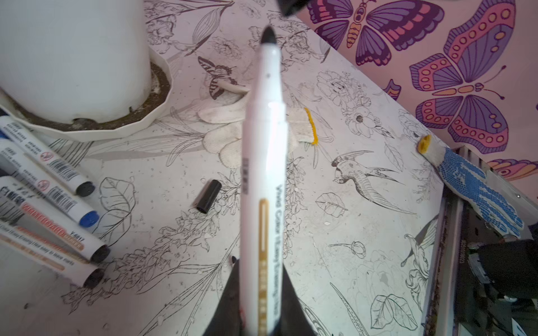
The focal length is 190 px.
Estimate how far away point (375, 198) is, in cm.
29.1
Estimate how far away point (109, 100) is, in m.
0.191
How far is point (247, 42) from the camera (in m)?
0.380
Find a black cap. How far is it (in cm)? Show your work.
Pixel: (213, 188)
Edges: (200, 211), (218, 181)
Apparent span = sqrt((218 - 200)^2 + (211 - 181)^2) = 35 px
Physical span ≈ 3.5 cm
Depth = focal length * physical span / apparent span = 190 * 3.5 / 35 = 19.0 cm
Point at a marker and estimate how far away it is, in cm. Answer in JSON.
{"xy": [75, 208], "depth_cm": 15.7}
